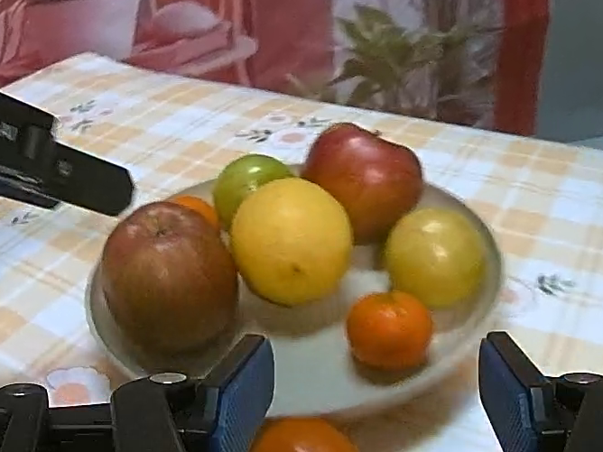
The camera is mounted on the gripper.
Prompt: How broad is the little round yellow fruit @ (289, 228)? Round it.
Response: 5 cm.

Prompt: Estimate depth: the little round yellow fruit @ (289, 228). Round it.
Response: 29 cm.

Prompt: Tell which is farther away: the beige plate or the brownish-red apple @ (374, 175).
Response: The brownish-red apple.

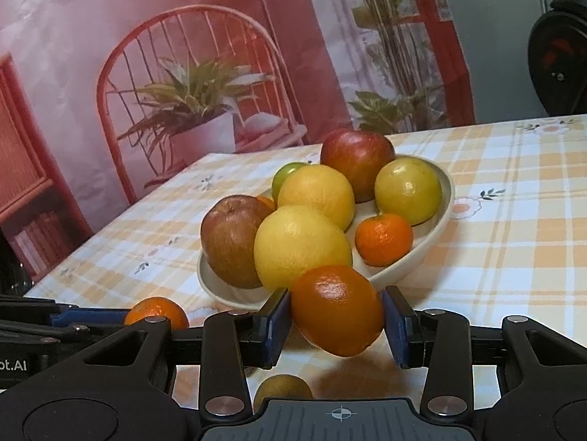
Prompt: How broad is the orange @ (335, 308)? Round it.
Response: 3 cm.

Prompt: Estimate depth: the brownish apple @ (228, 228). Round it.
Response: 24 cm.

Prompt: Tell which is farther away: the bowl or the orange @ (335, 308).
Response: The bowl.

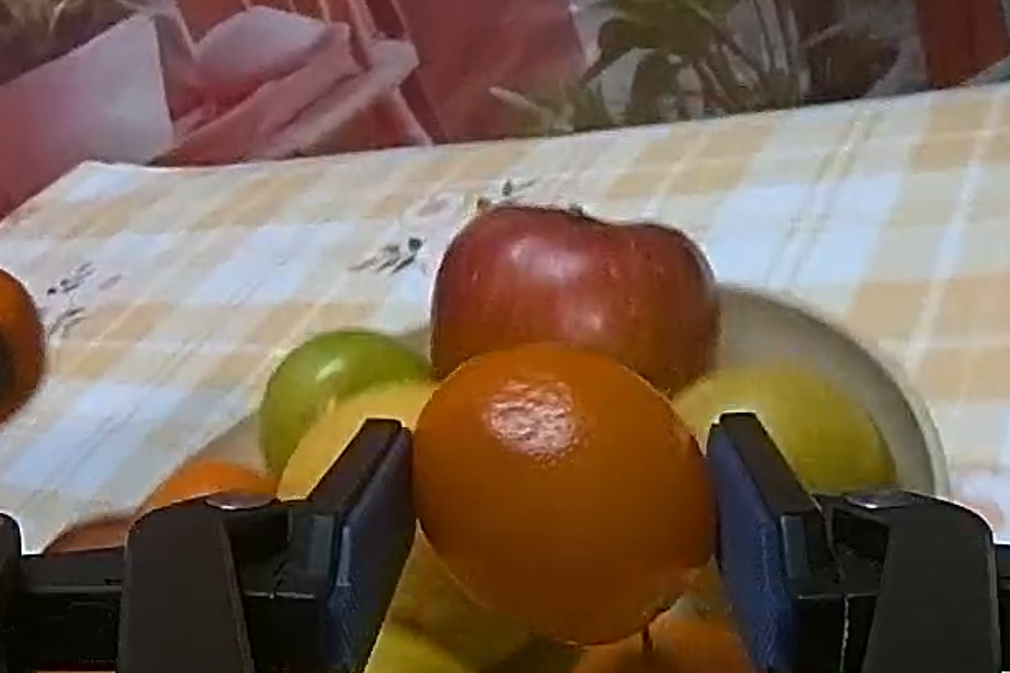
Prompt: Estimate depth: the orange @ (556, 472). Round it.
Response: 13 cm.

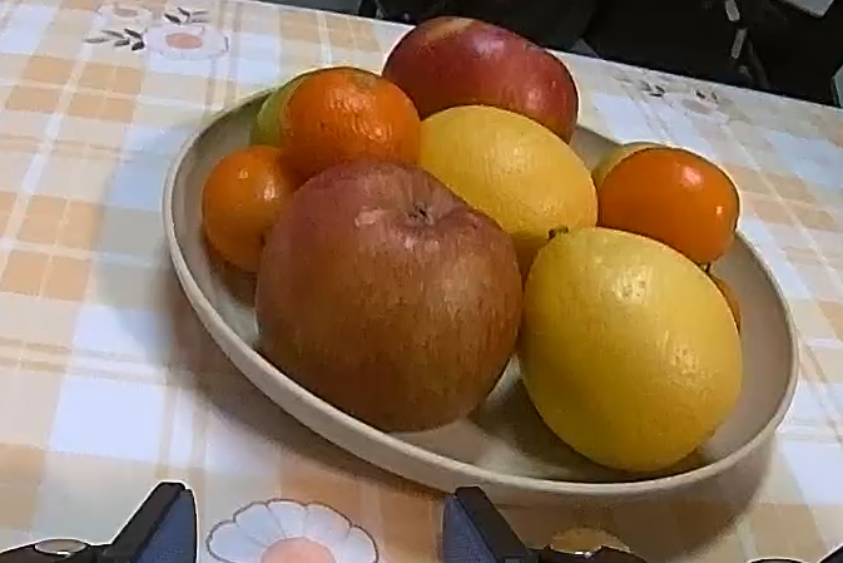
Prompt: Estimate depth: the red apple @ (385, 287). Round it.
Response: 21 cm.

